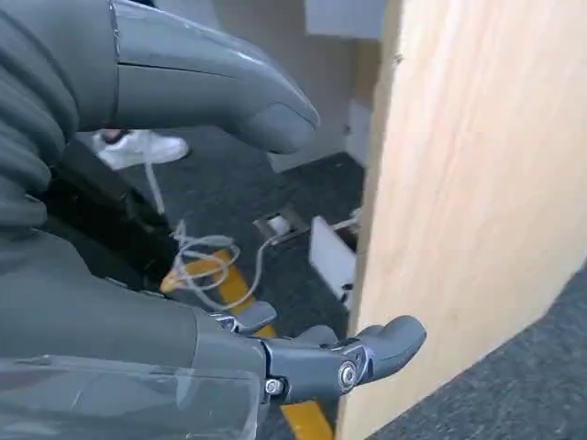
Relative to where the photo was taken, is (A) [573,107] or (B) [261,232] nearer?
(A) [573,107]

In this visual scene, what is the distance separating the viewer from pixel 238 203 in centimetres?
103.0

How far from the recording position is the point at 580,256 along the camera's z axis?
0.632m

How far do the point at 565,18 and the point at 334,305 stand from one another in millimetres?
634

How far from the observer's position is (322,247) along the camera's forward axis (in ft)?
2.716

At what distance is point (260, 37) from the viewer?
88.2cm

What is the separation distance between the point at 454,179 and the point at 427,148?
5.4 cm

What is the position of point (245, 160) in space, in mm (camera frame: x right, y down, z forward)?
(-138, -173, 1175)

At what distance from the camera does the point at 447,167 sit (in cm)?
29.9

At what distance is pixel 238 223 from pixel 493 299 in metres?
0.612

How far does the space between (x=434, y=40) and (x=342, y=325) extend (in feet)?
2.063

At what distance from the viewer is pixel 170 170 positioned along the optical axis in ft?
3.712

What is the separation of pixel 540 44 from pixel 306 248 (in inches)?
27.33

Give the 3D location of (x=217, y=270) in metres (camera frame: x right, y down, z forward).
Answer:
(-0.160, 0.109, 0.862)

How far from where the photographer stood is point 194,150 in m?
1.207

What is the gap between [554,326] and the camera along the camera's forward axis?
75.0cm

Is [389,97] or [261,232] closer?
[389,97]

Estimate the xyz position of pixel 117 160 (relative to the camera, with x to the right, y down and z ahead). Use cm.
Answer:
(-50.1, -17.0, 117.1)

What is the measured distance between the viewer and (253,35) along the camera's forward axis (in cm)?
87.5

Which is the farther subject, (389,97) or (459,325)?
(459,325)

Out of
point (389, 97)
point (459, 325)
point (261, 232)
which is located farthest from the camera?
point (261, 232)

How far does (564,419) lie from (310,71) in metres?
0.892

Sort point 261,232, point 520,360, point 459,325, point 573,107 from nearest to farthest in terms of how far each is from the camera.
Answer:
1. point 573,107
2. point 459,325
3. point 520,360
4. point 261,232
